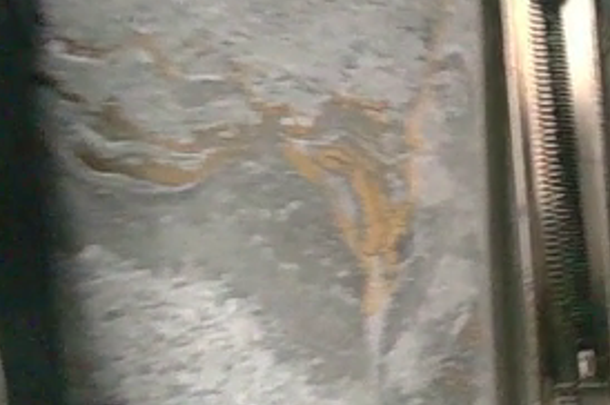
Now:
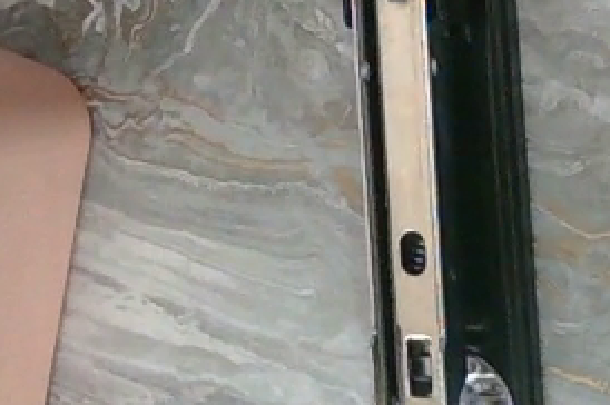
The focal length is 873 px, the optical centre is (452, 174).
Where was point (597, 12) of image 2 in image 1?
out of view
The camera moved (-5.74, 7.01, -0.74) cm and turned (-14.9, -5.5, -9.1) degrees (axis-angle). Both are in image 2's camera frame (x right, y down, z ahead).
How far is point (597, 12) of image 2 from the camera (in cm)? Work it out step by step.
In image 1: out of view, so can't triangulate
Depth by eye ≈ 18.2 cm
